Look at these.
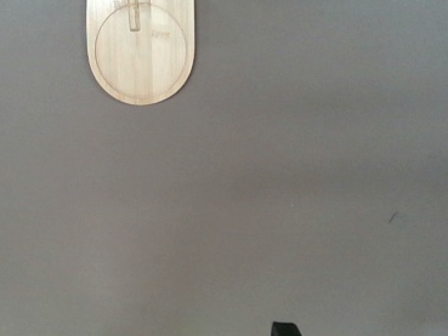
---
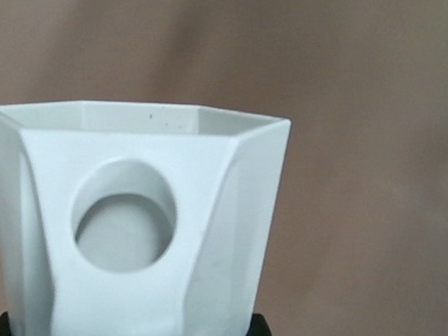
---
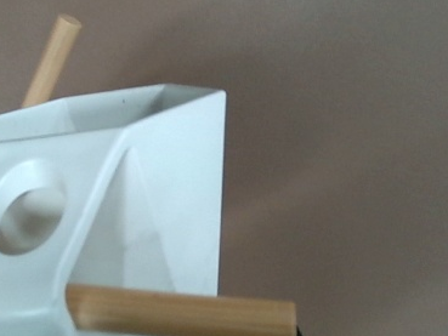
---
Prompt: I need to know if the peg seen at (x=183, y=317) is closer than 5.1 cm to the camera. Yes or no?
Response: No.

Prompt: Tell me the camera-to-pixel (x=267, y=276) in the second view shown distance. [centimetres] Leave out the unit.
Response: 60.1

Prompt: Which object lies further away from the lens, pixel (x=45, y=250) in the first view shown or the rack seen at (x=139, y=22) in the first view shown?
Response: pixel (x=45, y=250) in the first view shown

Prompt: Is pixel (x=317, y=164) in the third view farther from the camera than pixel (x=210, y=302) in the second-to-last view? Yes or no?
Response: Yes.

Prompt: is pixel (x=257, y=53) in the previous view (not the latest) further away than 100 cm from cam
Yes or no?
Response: No.

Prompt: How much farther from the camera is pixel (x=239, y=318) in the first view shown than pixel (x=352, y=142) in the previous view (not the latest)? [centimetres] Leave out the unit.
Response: 10.5

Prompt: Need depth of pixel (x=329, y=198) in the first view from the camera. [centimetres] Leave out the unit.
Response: 69.1

